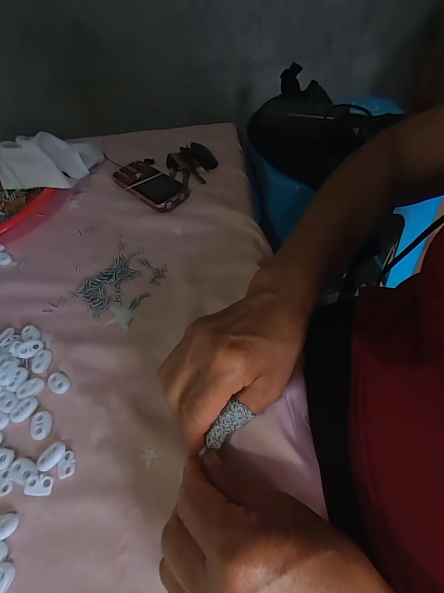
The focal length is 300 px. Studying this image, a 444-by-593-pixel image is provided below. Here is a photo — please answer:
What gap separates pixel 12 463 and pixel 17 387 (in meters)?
0.064

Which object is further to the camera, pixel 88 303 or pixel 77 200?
pixel 77 200

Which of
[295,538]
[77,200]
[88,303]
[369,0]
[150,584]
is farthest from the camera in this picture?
[369,0]

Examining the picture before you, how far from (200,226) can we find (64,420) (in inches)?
9.92

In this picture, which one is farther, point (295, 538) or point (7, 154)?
point (7, 154)

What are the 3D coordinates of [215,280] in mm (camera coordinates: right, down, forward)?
(-7, -18, 331)

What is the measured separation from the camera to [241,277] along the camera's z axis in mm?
331

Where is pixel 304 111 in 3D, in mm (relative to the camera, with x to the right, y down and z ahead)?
(129, -288, 474)

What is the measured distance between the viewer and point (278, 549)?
141 mm

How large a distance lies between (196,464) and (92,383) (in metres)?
0.125

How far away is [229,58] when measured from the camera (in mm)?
658

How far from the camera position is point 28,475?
0.227m

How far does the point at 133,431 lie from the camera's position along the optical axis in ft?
0.799

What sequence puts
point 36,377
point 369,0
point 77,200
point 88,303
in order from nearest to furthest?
point 36,377 → point 88,303 → point 77,200 → point 369,0

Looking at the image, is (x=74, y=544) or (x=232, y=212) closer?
(x=74, y=544)

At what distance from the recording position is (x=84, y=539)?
0.205 meters

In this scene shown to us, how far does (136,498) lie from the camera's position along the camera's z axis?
21.7 cm

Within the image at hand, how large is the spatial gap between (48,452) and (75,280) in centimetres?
18.1

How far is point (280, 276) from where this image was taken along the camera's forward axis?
0.795 ft

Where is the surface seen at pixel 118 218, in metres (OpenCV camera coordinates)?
(-0.137, -0.104, 0.404)

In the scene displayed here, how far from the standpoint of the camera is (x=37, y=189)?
0.435m

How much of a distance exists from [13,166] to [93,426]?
37.0cm

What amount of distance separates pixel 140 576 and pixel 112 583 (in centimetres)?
1.8
